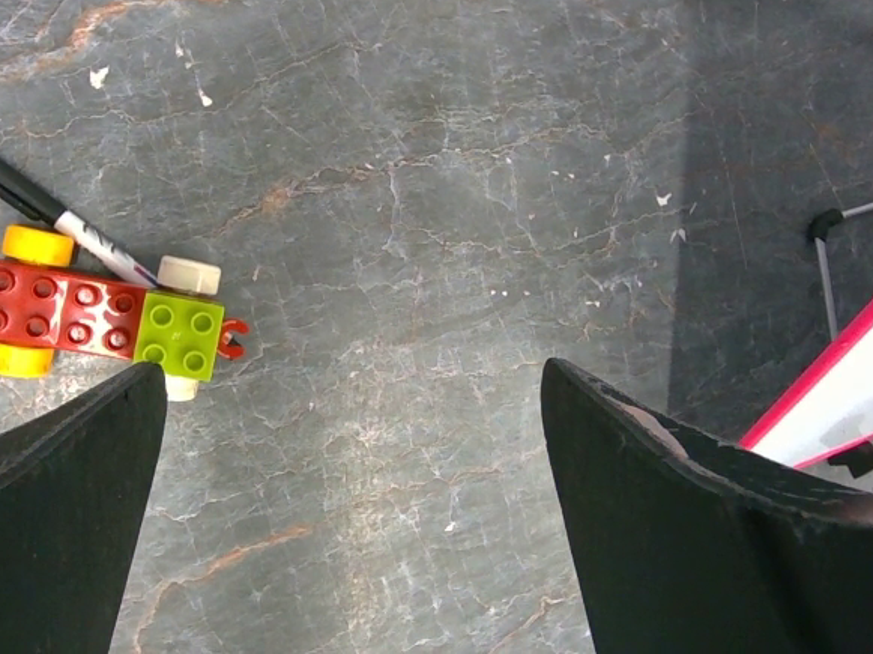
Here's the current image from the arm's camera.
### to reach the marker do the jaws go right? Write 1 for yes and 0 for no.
0

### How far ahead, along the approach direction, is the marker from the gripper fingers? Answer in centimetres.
13.3 centimeters.

